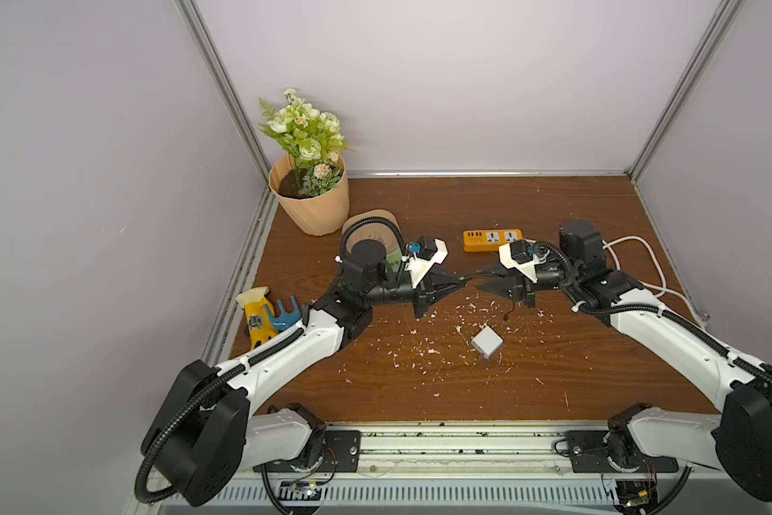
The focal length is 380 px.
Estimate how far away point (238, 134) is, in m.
1.11
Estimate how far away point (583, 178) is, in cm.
123.6
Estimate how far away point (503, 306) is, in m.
0.95
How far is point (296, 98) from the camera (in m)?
0.95
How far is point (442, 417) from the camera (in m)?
0.79
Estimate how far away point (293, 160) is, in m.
0.99
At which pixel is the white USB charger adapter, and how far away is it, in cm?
(487, 342), 86.6 cm
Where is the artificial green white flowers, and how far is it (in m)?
(314, 141), 0.927 m
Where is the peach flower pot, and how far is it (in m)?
(326, 214), 0.988 m
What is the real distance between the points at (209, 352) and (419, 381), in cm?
52.6
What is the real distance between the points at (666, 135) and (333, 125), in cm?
92.9
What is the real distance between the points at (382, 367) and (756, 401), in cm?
65.6
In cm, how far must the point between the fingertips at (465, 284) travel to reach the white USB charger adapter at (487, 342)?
22.2
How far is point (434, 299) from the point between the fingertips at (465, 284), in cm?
6.5
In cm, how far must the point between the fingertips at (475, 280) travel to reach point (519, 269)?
10.7
